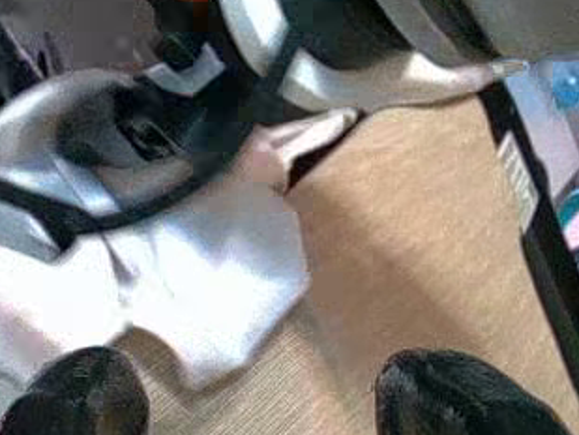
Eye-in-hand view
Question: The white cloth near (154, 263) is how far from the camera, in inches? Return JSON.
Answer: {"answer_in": 8.7}

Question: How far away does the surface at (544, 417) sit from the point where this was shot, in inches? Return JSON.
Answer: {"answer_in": 3.0}

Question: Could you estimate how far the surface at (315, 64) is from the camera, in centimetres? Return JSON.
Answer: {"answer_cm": 16.4}

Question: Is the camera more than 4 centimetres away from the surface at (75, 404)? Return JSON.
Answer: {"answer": true}

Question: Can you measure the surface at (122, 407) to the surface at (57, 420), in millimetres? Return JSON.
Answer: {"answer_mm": 16}

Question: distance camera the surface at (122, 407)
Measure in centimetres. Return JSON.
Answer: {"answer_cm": 8.8}

